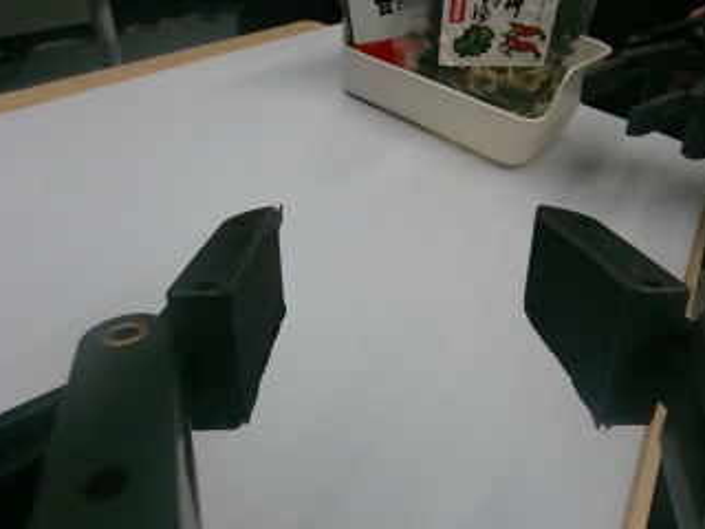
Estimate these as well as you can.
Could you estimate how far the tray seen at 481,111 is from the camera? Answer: 407 millimeters
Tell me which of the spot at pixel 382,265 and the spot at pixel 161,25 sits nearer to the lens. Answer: The spot at pixel 382,265
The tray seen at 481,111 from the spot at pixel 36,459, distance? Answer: 406 millimeters
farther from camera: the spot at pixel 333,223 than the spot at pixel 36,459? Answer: Yes
